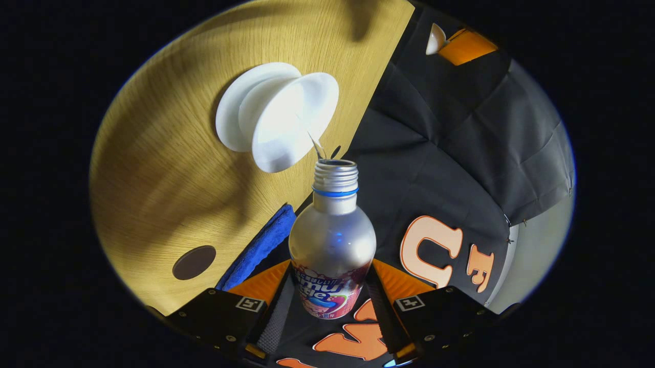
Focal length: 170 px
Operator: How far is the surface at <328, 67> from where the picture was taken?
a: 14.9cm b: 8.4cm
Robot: a: 14.9cm
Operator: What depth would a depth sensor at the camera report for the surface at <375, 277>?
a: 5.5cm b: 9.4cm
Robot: b: 9.4cm
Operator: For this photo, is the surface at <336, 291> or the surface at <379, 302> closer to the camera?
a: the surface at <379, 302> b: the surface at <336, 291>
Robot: a: the surface at <379, 302>
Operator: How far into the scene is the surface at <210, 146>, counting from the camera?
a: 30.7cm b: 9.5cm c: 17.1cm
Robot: b: 9.5cm
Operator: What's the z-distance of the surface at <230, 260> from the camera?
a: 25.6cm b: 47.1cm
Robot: a: 25.6cm
